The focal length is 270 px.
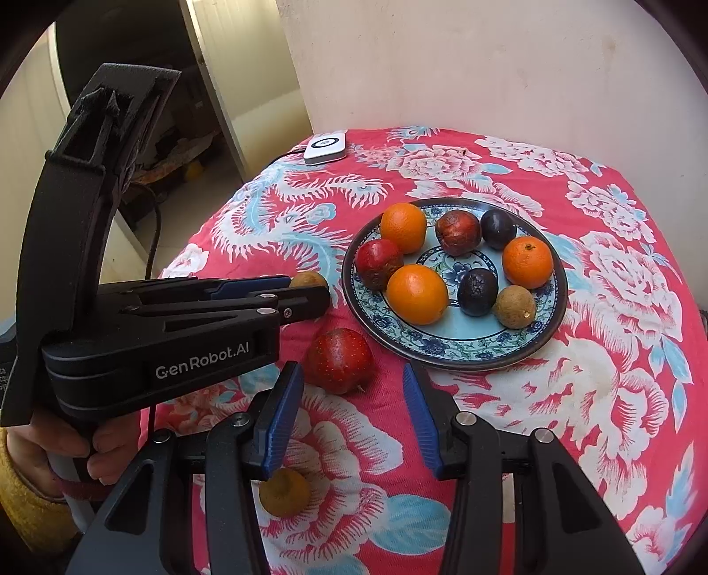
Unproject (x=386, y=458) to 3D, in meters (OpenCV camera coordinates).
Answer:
(0.015, 0.076, 0.112)

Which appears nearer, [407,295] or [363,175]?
[407,295]

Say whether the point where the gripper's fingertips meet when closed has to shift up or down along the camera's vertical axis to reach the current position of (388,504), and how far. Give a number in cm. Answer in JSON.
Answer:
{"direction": "down", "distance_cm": 5.7}

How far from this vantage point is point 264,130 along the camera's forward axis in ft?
4.410

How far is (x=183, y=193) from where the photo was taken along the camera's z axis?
6.891 ft

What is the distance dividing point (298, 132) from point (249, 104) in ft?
1.480

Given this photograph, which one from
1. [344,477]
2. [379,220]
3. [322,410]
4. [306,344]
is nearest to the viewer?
[344,477]

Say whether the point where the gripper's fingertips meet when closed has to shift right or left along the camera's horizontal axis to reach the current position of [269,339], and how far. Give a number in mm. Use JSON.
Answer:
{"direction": "left", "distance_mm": 31}

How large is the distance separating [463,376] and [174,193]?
3.051 m

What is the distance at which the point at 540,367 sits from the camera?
0.119 meters

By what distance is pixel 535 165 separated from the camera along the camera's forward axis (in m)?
0.266

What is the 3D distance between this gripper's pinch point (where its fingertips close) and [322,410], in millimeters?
29

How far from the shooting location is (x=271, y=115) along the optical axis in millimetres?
1340

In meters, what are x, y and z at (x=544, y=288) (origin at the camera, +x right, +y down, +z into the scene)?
(0.121, -0.005, 0.144)

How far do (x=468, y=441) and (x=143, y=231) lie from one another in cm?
274.7

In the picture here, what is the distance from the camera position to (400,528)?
0.087 m

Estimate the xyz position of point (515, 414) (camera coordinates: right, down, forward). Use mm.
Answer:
(80, 59, 109)

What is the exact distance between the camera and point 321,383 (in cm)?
12.9

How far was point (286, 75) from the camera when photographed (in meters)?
1.304

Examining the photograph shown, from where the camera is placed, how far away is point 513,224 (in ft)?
0.534

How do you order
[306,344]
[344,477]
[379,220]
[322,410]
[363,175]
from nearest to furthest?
[344,477] < [322,410] < [306,344] < [379,220] < [363,175]

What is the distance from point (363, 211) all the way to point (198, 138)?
320.0 centimetres

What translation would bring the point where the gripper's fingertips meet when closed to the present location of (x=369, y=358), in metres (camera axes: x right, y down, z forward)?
(0.006, -0.007, -0.002)

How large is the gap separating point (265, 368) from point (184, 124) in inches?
136.60

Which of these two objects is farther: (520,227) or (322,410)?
(520,227)

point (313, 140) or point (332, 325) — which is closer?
point (332, 325)

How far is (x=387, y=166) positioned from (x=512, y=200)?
5.94 inches
